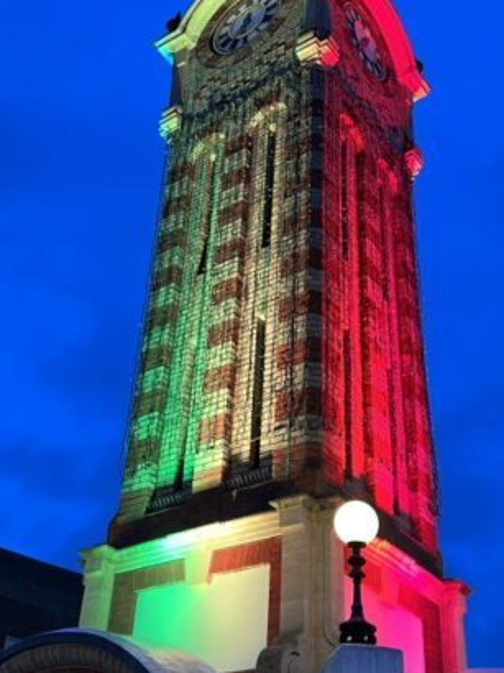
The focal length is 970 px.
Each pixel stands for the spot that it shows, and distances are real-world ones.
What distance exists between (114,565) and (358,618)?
422 inches

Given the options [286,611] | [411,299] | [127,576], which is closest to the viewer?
[286,611]

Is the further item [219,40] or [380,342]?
[219,40]

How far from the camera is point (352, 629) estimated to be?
35.8 feet

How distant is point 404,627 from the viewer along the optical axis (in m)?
19.5

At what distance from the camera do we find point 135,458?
22.0 metres

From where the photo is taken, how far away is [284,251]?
22.3m

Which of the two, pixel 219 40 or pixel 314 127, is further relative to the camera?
pixel 219 40

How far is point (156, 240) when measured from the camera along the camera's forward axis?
83.8ft

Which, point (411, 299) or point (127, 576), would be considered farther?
point (411, 299)

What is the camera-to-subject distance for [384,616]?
18942 mm

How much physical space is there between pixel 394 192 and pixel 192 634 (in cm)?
1387

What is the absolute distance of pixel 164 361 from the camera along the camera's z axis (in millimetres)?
22924

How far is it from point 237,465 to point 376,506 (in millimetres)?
3003

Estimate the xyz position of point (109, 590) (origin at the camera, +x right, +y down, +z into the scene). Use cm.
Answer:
(-297, 527, 2046)

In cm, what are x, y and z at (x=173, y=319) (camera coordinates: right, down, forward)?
(-192, -43, 2363)

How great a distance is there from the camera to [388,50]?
97.1 feet

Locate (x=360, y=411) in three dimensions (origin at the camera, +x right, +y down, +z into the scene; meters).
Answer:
(2.41, 1.65, 21.54)

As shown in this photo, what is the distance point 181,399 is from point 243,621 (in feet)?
19.4

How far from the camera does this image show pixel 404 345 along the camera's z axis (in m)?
24.5

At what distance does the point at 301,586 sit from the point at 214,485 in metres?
3.66

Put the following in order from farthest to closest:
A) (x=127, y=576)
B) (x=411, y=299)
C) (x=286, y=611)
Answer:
(x=411, y=299), (x=127, y=576), (x=286, y=611)

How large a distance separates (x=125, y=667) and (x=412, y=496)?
10996 millimetres
